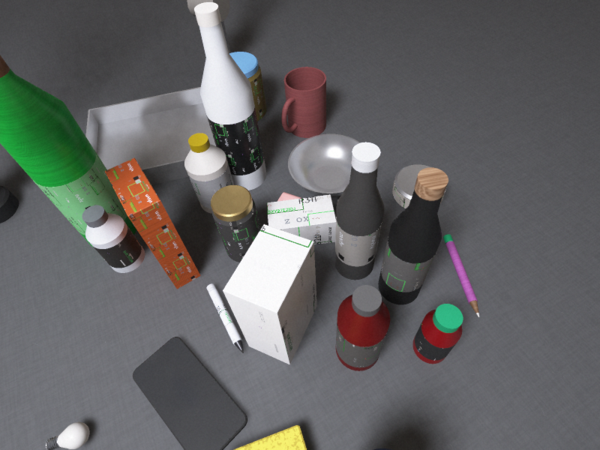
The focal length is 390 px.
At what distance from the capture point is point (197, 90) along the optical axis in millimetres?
836

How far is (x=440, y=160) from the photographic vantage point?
2.371 feet

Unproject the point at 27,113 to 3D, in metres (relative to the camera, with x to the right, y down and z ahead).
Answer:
(-0.315, -0.129, 0.449)

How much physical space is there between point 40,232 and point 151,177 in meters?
0.207

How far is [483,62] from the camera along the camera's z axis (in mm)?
900

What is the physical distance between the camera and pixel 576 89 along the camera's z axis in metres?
0.823

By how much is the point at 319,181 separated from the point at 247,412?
1.290 feet

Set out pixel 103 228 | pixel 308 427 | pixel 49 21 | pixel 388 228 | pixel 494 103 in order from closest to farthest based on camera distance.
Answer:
pixel 308 427 → pixel 103 228 → pixel 388 228 → pixel 494 103 → pixel 49 21

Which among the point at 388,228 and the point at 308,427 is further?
the point at 388,228

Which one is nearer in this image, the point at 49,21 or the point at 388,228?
the point at 388,228

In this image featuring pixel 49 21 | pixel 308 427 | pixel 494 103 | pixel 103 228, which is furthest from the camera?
pixel 49 21

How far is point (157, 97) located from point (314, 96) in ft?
1.153

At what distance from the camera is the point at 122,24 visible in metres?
1.110

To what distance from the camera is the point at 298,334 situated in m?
0.503

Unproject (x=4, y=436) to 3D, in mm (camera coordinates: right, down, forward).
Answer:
(-367, 263, 483)

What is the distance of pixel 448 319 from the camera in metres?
0.435

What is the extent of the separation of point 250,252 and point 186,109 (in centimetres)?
54.8

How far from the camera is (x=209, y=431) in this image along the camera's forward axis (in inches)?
18.34

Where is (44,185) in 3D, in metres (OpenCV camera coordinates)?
(-0.341, -0.053, 0.519)

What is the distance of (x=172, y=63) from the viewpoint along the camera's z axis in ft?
3.192

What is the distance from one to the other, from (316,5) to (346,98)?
44.3 centimetres

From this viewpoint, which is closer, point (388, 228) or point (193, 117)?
point (388, 228)

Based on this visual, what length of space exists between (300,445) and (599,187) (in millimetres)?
639
